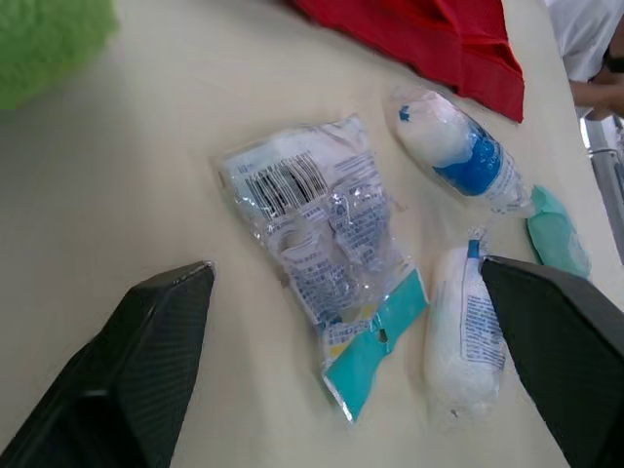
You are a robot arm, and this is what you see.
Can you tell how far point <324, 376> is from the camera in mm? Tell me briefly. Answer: The photo places point <324, 376> at a depth of 110 millimetres.
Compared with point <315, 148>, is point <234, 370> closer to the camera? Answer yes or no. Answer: Yes.
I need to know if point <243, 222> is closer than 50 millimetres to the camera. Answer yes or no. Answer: No.
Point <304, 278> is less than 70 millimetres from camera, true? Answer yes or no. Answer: No.
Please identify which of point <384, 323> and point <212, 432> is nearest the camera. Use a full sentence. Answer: Of point <384, 323> and point <212, 432>, the one in front from the camera's view is point <212, 432>.
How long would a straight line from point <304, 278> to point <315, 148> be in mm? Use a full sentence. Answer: Taking depth into account, point <304, 278> and point <315, 148> are 42 millimetres apart.
